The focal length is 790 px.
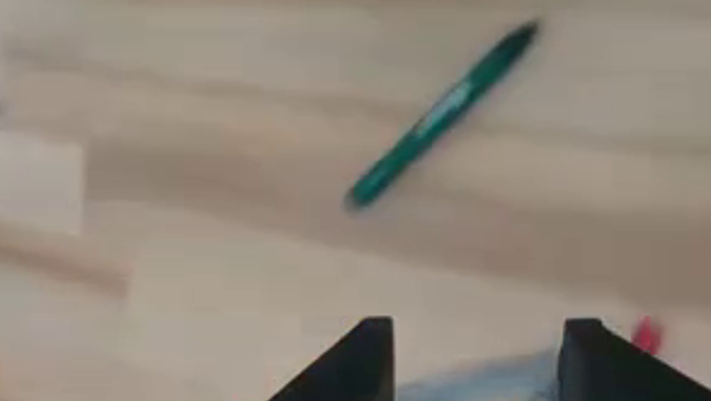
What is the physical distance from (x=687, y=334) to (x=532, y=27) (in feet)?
0.347

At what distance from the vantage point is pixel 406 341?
281mm

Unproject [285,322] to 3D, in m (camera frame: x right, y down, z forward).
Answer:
(-0.027, 0.047, 0.306)

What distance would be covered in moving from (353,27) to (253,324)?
122 millimetres

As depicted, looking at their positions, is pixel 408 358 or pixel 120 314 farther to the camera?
pixel 120 314

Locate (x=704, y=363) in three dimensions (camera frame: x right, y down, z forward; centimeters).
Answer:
(10.6, 4.9, 23.0)

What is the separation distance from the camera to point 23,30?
14.10 inches

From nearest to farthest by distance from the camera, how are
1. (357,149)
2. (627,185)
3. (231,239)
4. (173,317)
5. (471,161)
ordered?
(627,185) → (471,161) → (357,149) → (231,239) → (173,317)

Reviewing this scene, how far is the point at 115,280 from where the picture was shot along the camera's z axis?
0.349 metres

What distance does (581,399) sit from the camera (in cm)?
9.2

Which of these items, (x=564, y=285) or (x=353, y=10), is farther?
(x=353, y=10)

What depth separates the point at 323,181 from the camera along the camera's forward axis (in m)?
0.290

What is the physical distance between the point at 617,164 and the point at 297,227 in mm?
121

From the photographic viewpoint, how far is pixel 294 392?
0.264 ft

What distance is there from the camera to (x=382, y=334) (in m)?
0.098

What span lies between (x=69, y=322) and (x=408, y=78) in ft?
0.667

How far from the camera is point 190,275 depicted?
0.327m
